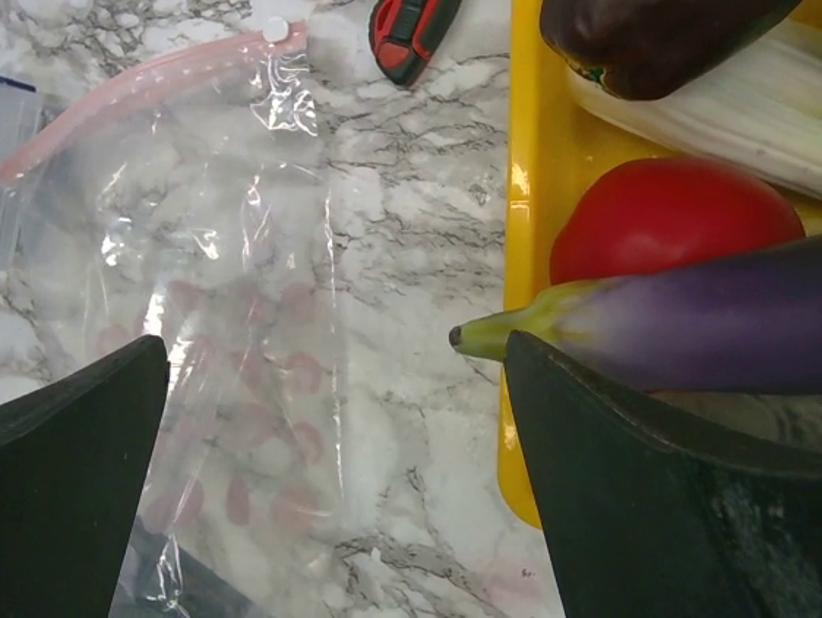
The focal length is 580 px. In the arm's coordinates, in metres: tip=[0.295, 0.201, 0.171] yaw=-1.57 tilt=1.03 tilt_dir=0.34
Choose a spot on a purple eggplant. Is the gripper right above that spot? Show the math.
Purple eggplant: at (704, 325)
Going straight down, the gripper lands at: (497, 328)
Offset right in the image: about 0.085 m
Offset up in the image: about 0.004 m
Image right, in the arm's axes = (cos(yaw), sin(yaw)) = (cos(-1.57), sin(-1.57)) = (0.001, -1.000)
Image up, in the arm's axes = (-sin(yaw), cos(yaw)) = (1.000, 0.001)
Move = offset right * image right + offset up * image up = 0.085 * (0.001, -1.000) + 0.004 * (1.000, 0.001) = (0.004, -0.085) m
Target = tip + move = (0.295, 0.201) + (0.004, -0.085) = (0.299, 0.116) m
Distance to move = sqrt(0.004^2 + (-0.085)^2) = 0.085 m
Lined up (within 0.02 m)? 0.085 >= 0.02, so no
